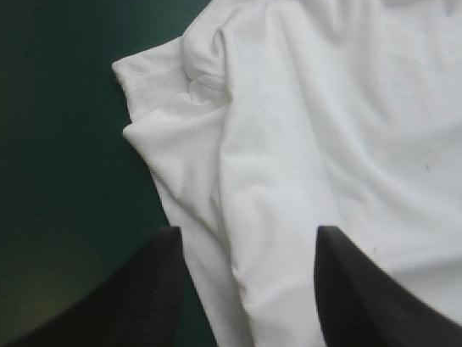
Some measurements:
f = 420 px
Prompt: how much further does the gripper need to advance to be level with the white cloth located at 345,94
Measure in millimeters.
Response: 212

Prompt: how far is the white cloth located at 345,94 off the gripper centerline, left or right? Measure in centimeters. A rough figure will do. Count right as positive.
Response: 7

